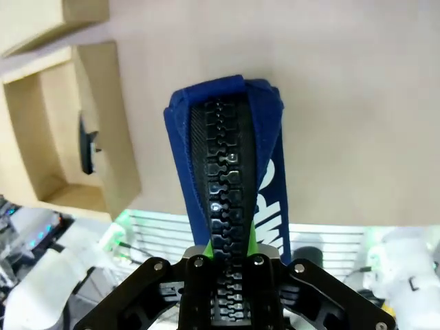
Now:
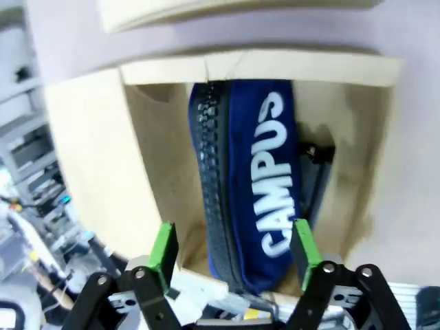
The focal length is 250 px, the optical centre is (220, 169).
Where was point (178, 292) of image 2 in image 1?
[64, 248]
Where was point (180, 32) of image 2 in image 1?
[37, 55]
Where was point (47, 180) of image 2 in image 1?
out of view
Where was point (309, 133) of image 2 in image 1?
hidden
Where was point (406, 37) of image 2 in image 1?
[129, 28]
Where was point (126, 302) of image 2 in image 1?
on the gripper
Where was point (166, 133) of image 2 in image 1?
[27, 111]
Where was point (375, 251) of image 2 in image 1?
[162, 185]
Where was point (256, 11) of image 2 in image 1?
[63, 37]
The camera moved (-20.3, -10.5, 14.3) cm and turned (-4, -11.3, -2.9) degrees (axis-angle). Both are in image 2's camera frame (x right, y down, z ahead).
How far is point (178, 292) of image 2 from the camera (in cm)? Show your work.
Same point in image 1: (64, 248)
Lens distortion: too large to triangulate
Depth ≈ 45.4 cm
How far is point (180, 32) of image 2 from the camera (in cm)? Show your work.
Same point in image 1: (37, 55)
Lens distortion: too large to triangulate
Depth ≈ 21.9 cm
